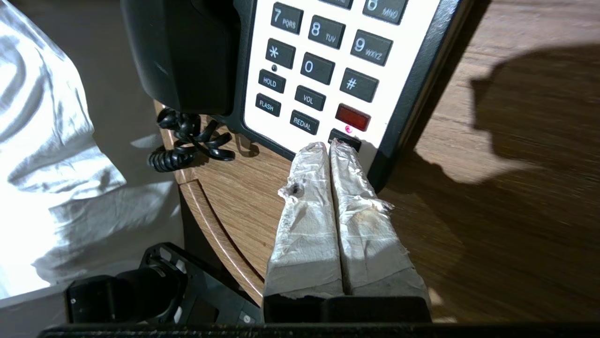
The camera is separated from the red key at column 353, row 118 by 12.4 cm.
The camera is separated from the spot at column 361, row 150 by 12.9 cm.
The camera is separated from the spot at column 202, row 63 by 13.7 cm.
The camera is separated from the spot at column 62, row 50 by 40.1 cm.
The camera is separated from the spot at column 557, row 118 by 11.5 cm.
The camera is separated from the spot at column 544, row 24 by 10.9 cm.
